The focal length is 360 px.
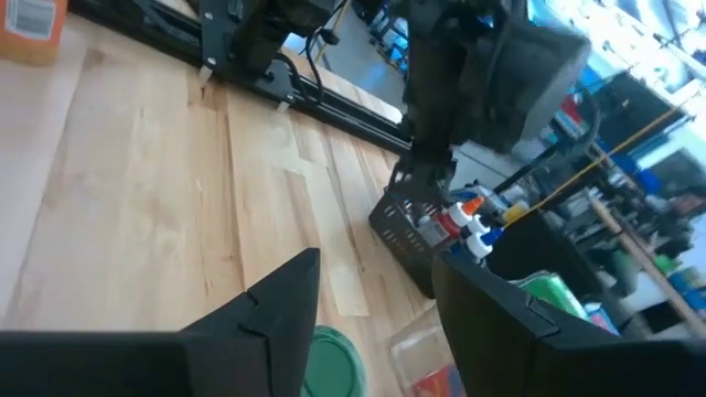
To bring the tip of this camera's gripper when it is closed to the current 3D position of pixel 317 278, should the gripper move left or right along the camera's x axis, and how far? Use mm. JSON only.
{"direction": "left", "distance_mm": 20}

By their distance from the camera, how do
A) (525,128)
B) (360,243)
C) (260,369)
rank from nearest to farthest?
1. (260,369)
2. (525,128)
3. (360,243)

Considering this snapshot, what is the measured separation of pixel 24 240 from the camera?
21.3cm

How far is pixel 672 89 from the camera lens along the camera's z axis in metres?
3.619

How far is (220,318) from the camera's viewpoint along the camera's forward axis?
6.4 cm

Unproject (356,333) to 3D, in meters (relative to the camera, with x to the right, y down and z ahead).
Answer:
(0.006, 0.125, 0.335)

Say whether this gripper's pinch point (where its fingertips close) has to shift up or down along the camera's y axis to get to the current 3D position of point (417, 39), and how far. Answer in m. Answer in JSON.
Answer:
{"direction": "up", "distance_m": 0.145}

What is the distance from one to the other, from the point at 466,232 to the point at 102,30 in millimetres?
452

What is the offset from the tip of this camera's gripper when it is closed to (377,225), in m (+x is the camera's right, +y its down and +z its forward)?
(0.024, 0.013, 0.340)

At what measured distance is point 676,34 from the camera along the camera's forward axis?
3656mm

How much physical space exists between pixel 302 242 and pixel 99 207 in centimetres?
17.5

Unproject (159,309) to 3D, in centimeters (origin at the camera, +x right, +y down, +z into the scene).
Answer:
(-12.8, 7.3, 23.8)

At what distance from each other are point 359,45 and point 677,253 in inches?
136.41

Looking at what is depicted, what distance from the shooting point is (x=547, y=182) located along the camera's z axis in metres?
3.210

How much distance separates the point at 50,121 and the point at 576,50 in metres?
0.380

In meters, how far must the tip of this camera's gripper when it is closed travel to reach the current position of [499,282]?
0.037

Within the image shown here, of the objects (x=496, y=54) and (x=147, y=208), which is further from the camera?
(x=147, y=208)

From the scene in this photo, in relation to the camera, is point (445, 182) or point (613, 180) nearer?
point (445, 182)

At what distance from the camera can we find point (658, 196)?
2.696 metres

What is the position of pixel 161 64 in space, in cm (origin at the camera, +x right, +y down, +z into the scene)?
(-20.7, -14.9, 38.9)

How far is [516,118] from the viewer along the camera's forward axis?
24.9 centimetres

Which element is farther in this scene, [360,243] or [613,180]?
[613,180]

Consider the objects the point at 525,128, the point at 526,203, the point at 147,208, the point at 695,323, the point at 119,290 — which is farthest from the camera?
the point at 526,203

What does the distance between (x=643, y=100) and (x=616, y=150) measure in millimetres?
377

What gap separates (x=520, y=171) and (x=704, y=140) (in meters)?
1.458

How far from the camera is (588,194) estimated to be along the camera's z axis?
2.594 m

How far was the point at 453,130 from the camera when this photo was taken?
1.113 feet
